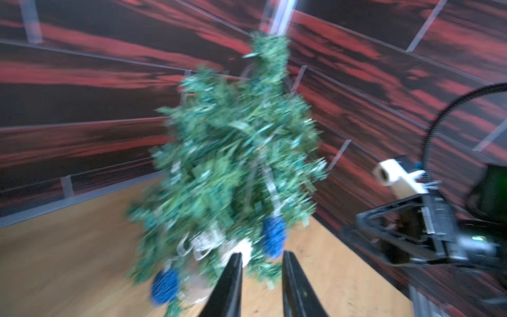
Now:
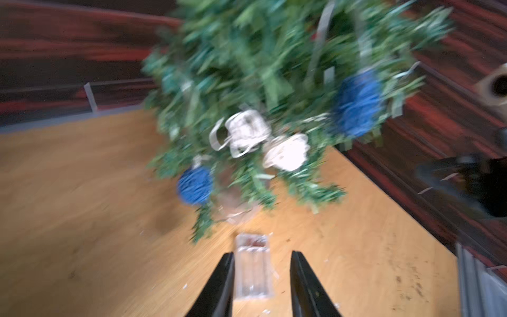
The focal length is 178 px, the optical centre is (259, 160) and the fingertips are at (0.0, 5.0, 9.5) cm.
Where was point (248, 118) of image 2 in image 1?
[207, 231]
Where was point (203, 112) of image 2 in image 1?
[173, 232]
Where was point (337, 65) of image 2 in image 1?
[263, 199]
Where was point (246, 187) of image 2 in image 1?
[210, 275]
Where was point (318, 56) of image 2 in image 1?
[251, 189]
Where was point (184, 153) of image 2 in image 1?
[157, 258]
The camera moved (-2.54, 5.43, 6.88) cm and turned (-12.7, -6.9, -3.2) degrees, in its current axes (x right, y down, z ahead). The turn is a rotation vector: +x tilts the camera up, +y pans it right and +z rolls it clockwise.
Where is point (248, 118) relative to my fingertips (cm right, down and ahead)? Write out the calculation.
Same point in image 1: (207, 231)
Lens distortion: small, but non-square pixels can throw off triangulation
Depth: about 13.3 cm
Right of the camera: about -0.8 cm
Down from the camera: about -2.9 cm
Offset = (right, down, depth) - fingertips = (-0.8, -2.9, 13.3) - (0.0, 5.0, 9.5) = (-0.8, -7.9, 3.8) cm
If I closed now, would that point be between the fingertips? no
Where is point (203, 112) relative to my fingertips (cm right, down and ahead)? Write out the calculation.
Same point in image 1: (173, 232)
Lens distortion: small, but non-square pixels can throw off triangulation
Depth: about 12.2 cm
Right of the camera: about -3.8 cm
Down from the camera: about -3.1 cm
Offset = (right, down, depth) - fingertips = (-3.8, -3.1, 12.2) - (0.0, 5.0, 9.5) = (-3.8, -8.1, 2.7) cm
If I closed now, would that point be between the fingertips? no
